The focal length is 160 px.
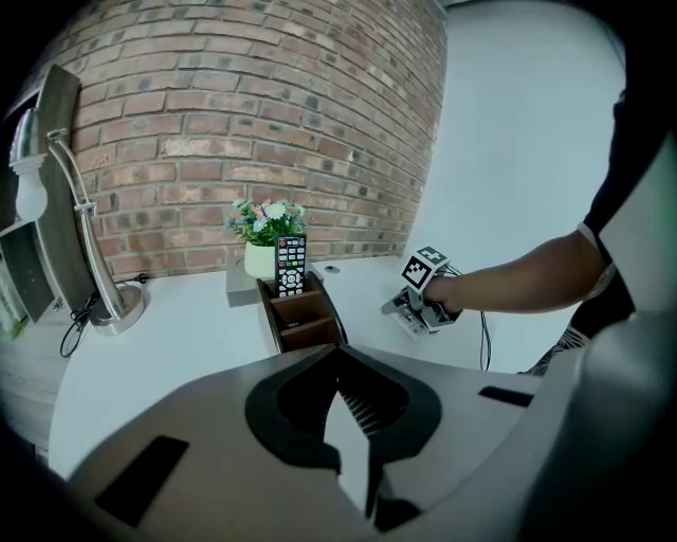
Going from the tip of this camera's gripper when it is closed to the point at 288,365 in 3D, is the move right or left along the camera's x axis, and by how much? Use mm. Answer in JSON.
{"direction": "left", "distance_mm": 31}

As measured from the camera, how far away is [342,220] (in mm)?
598

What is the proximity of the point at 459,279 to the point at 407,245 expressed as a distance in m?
0.72

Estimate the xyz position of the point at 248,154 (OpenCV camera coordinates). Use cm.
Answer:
(-22.8, -29.8, 33.1)

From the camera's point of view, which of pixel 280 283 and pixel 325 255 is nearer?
pixel 280 283

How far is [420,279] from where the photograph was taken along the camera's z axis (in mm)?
296

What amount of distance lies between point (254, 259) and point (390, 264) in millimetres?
628

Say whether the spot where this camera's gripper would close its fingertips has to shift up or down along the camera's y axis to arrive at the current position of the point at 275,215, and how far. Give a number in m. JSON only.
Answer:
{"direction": "up", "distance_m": 0.155}

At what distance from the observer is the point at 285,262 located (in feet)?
0.78

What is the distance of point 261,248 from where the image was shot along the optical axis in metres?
0.34

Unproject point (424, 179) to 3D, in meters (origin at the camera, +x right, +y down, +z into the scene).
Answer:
(0.489, -0.494, 0.749)

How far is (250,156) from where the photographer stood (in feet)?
1.10

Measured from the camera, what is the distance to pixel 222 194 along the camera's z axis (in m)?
0.35

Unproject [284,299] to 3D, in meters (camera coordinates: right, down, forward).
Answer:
(-0.079, 0.046, 0.234)

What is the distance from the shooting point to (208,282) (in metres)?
0.38

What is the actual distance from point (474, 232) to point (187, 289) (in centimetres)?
112.0

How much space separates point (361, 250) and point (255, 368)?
69.9 cm

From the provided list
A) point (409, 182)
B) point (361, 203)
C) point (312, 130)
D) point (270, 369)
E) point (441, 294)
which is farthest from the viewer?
point (409, 182)

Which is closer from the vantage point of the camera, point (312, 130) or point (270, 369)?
point (270, 369)

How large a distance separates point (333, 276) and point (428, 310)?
322mm

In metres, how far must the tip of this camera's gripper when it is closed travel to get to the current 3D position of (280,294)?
0.17

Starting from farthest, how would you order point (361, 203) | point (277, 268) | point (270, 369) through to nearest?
1. point (361, 203)
2. point (277, 268)
3. point (270, 369)

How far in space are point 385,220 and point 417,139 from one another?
0.44 metres

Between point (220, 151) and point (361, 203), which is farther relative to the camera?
point (361, 203)

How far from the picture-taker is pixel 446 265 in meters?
0.30

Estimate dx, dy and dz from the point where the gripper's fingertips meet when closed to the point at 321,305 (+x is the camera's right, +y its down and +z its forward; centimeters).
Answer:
(-3.3, 0.7, 14.8)

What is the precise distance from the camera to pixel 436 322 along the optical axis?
299mm
